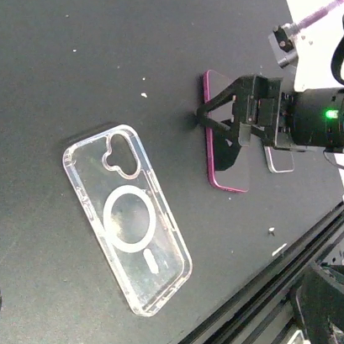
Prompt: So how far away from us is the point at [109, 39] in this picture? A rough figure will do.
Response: I'd estimate 30 centimeters.

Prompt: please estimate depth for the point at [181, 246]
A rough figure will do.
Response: Looks like 32 centimeters.

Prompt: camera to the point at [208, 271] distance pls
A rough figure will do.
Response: The point at [208, 271] sits about 34 centimeters away.

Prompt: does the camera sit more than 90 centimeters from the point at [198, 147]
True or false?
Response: false

